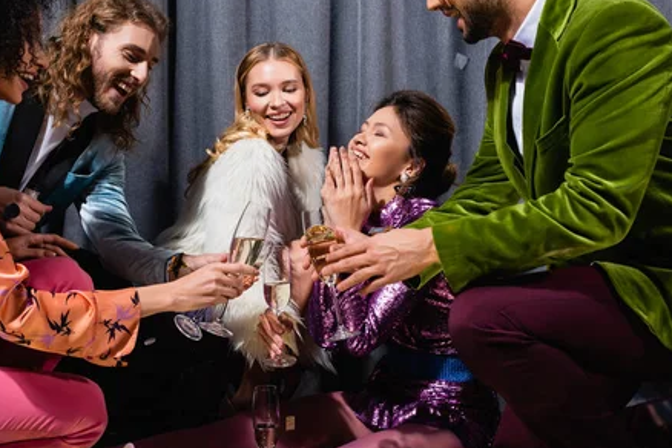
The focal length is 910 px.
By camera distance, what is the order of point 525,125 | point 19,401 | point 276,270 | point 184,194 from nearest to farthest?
point 19,401
point 525,125
point 276,270
point 184,194

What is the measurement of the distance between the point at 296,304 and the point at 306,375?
0.39 metres

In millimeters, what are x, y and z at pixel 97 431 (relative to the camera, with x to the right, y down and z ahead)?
(-442, 386, 1666)

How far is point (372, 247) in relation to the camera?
1.74m

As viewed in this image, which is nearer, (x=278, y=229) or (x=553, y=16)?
(x=553, y=16)

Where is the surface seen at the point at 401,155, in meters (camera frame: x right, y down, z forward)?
(0.17, -0.18, 2.41)

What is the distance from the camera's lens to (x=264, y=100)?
2.67 meters

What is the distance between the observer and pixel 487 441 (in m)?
2.08

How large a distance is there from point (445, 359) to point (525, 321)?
1.56 feet

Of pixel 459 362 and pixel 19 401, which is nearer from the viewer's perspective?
pixel 19 401

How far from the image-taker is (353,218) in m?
2.29

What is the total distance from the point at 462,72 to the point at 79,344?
1.65 metres

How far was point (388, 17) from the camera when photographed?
9.21 feet

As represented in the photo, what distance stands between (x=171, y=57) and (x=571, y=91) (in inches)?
65.0

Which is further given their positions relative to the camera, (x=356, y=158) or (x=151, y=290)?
(x=356, y=158)

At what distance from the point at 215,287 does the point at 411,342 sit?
68cm

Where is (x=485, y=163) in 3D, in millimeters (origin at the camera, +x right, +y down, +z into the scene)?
(357, -145, 2179)

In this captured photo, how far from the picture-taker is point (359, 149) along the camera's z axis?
242 cm

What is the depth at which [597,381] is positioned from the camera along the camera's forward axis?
1833 millimetres

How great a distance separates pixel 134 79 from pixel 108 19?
0.18m

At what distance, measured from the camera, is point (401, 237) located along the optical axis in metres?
1.73

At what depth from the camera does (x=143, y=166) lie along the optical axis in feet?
9.71

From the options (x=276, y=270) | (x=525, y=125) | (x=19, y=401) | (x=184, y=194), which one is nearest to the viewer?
(x=19, y=401)
